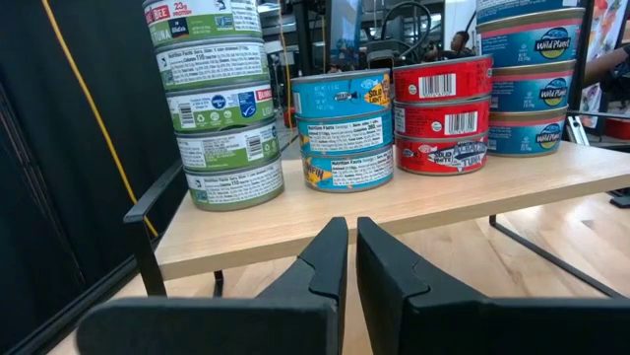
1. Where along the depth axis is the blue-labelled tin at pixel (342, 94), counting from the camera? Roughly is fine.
Along the camera's viewing axis, the blue-labelled tin at pixel (342, 94) is 0.25 metres out.
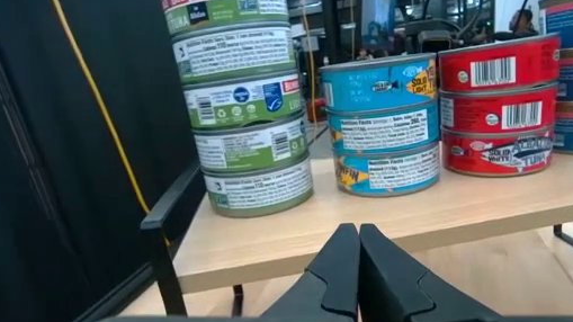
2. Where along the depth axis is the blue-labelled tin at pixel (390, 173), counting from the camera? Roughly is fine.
Along the camera's viewing axis, the blue-labelled tin at pixel (390, 173) is 0.27 metres out.
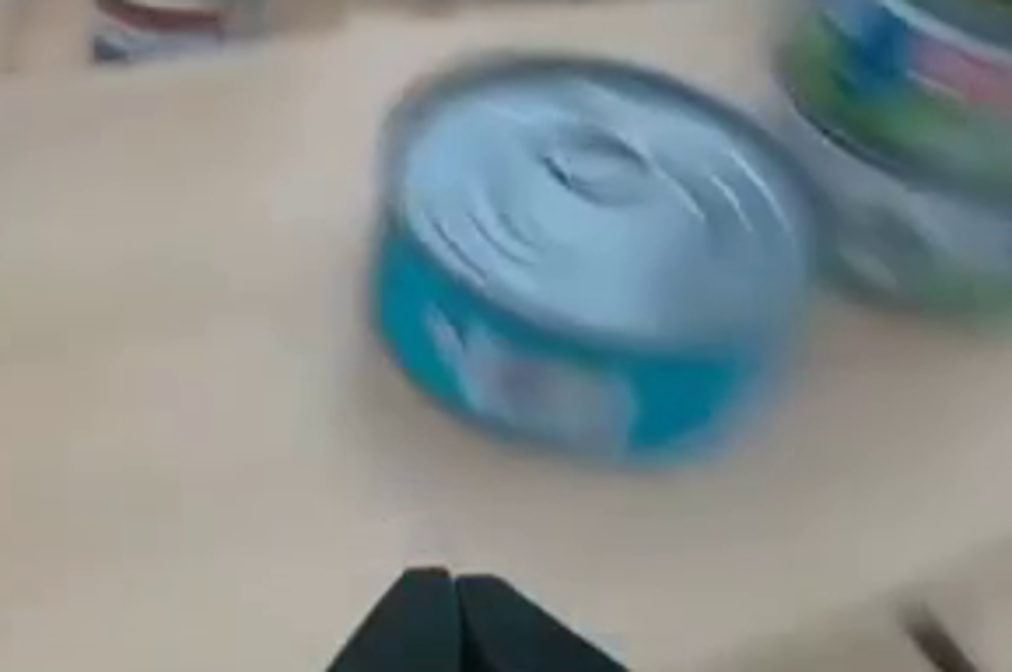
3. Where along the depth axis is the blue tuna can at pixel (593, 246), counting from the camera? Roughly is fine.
Along the camera's viewing axis, the blue tuna can at pixel (593, 246) is 0.20 metres out.
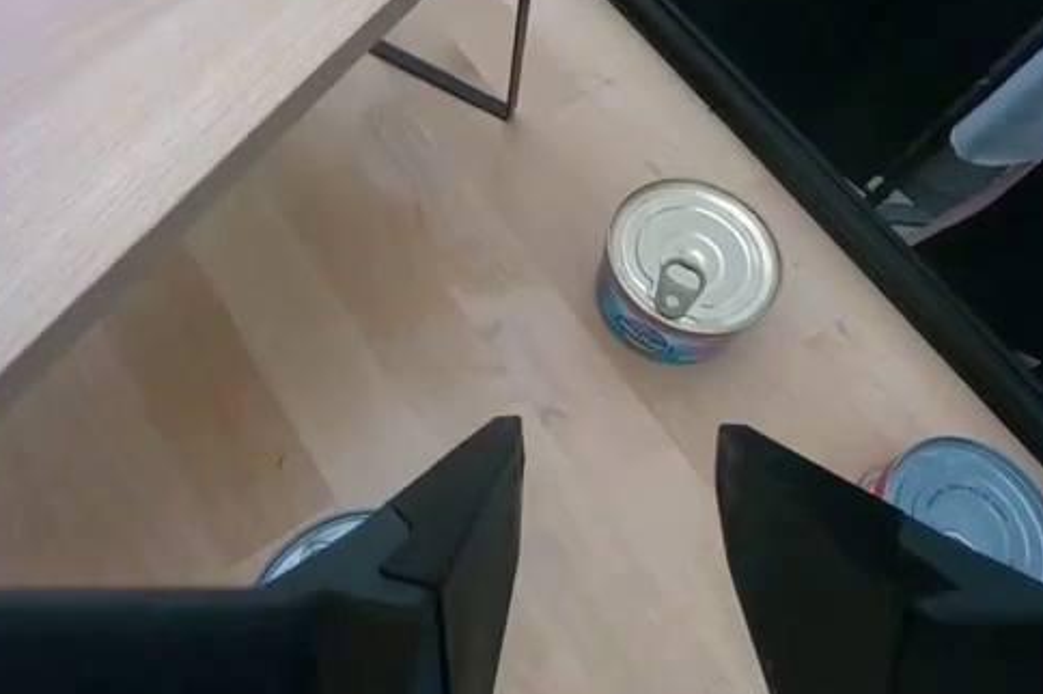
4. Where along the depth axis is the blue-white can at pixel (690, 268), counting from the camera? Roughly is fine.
Along the camera's viewing axis, the blue-white can at pixel (690, 268) is 0.33 metres out.
